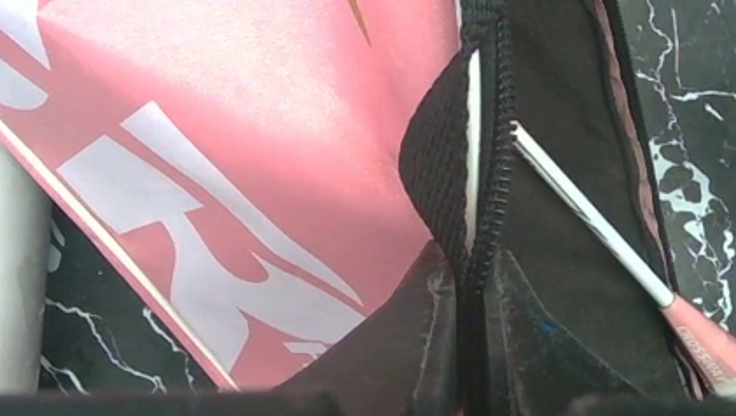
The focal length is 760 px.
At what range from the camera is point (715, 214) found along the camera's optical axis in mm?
330

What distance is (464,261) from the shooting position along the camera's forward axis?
12.1cm

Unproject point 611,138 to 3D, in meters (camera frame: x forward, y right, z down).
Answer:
(0.248, 0.082, -0.023)

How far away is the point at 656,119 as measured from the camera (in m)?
0.326

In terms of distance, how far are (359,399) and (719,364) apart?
0.827 ft

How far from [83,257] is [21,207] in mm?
45

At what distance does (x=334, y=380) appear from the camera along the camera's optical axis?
0.276ft

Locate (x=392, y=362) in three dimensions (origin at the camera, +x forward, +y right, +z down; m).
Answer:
(0.088, 0.003, 0.018)

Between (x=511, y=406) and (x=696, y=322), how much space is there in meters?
0.237

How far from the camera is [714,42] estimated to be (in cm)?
32.2

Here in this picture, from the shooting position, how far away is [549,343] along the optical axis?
9.2cm

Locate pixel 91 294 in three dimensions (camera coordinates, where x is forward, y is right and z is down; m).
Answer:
(0.328, -0.110, 0.035)

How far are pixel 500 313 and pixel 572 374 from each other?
0.021m

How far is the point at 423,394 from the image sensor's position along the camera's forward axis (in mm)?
78

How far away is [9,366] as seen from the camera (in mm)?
293

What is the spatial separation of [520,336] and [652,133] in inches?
10.27

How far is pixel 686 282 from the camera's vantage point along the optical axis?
333mm

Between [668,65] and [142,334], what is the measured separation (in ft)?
0.831
